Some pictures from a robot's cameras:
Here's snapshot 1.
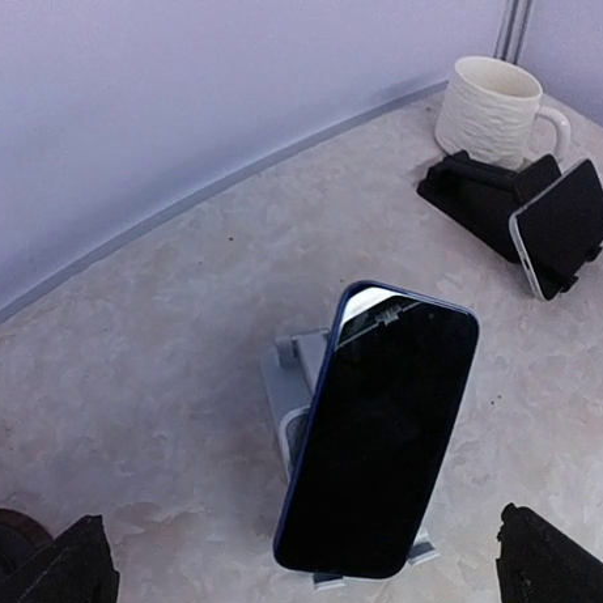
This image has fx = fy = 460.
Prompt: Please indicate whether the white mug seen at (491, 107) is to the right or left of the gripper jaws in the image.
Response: right

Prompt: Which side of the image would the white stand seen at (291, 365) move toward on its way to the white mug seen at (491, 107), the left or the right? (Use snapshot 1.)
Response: right

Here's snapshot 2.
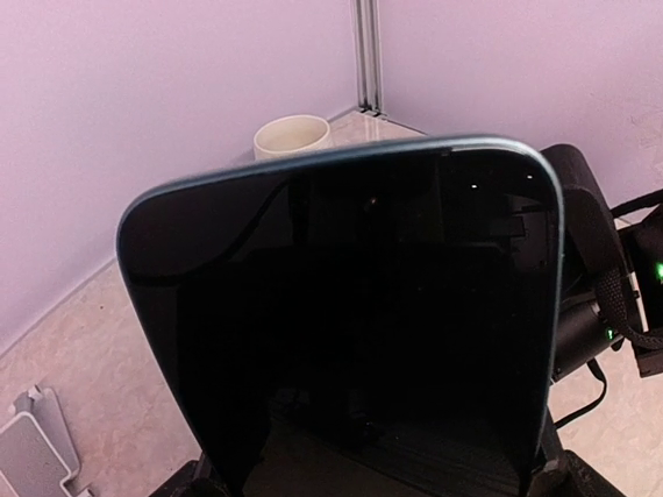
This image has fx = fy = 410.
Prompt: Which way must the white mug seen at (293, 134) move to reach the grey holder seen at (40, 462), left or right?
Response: left

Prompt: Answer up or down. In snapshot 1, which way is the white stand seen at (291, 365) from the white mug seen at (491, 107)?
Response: down

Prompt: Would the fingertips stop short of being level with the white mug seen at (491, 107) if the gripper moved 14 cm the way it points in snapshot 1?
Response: Yep

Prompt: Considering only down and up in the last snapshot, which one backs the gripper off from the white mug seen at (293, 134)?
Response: down

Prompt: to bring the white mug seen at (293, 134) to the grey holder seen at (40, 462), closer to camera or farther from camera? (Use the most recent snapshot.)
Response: closer

